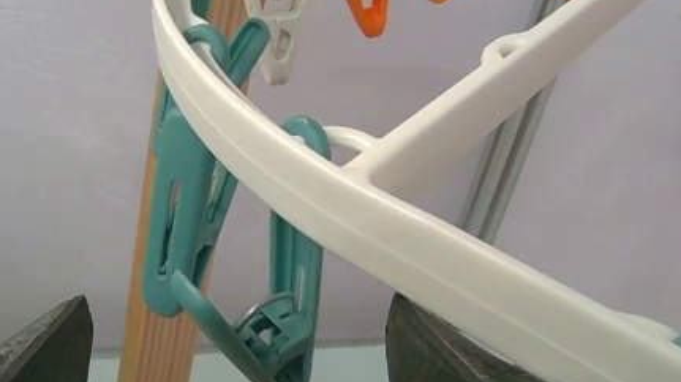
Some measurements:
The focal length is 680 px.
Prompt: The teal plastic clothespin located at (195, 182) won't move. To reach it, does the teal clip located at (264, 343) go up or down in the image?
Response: Up.

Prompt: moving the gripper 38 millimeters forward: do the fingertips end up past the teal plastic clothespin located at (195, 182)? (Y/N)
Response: Y.

